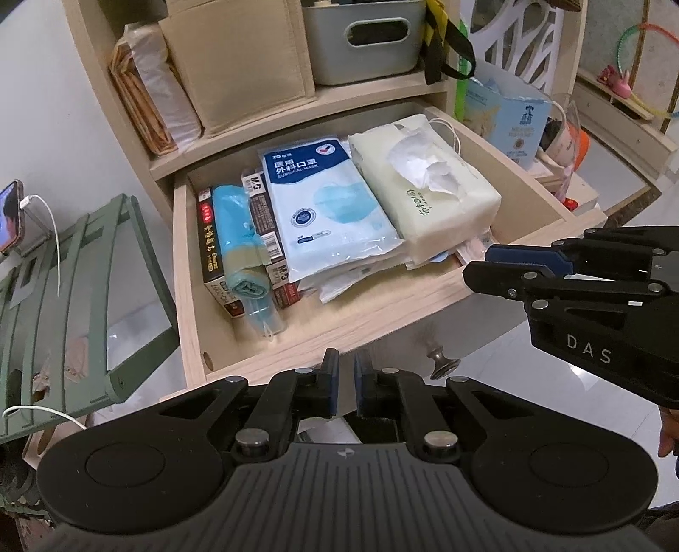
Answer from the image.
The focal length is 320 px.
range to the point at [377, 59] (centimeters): 33
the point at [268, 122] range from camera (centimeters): 31
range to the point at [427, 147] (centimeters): 27
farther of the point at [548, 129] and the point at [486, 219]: point at [548, 129]
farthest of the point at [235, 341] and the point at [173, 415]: point at [235, 341]
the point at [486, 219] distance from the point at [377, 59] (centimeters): 25
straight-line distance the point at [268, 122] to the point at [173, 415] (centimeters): 32
